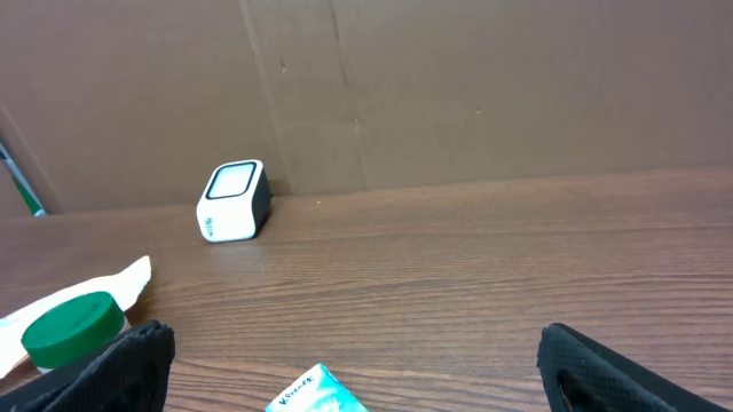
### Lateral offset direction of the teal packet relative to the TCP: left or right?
left

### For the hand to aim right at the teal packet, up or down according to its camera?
down

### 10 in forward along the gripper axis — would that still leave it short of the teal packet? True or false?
false

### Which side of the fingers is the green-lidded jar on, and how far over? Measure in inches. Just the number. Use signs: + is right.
-9.0

